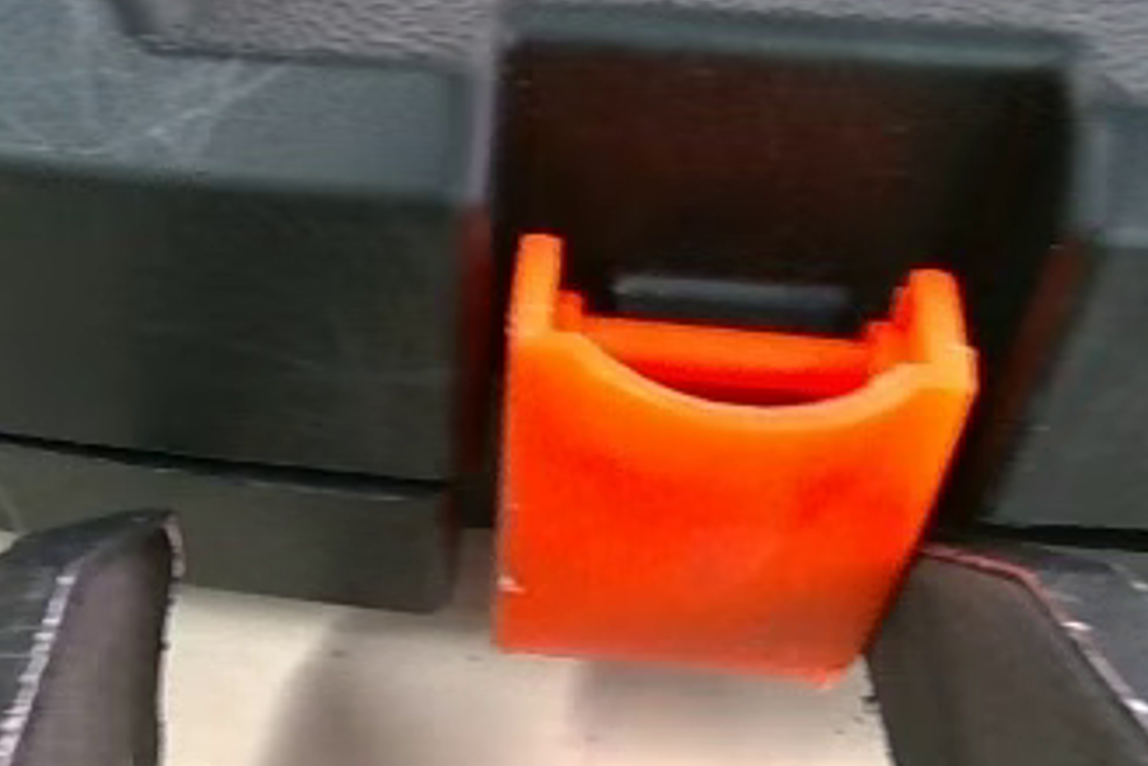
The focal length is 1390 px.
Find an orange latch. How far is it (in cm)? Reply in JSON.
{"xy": [733, 480], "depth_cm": 9.0}
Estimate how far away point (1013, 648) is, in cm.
8.2
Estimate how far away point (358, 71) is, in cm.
8.6
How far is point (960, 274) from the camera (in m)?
0.093
